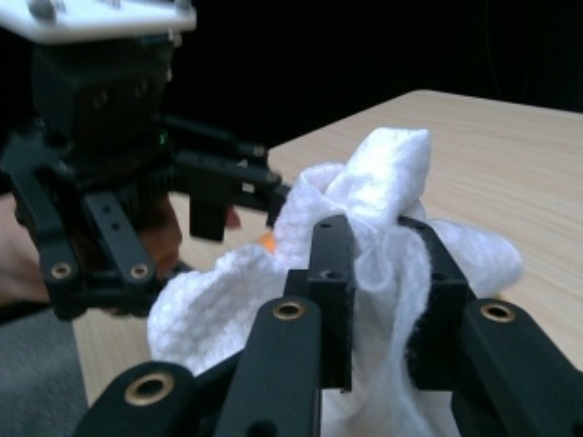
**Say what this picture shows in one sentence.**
A black gripper pinches a crumpled white cloth or wipe above a light wooden table, with another black gripper close by on the left.

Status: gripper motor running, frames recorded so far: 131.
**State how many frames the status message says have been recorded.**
The status message says 131 frames have been recorded.

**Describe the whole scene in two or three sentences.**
In the foreground, a black gripper with brass-coloured pivots holds a bunched, textured white cloth or wipe. A second black gripper with a white top is at the left, with part of a person's hand and arm behind it. A light wood tabletop stretches behind them against a dark background, and a bit of grey floor shows at the lower left.

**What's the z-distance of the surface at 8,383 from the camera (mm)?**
1250

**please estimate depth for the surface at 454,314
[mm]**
71

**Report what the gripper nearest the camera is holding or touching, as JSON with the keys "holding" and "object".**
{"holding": true, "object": "crumpled white cloth or wipe"}

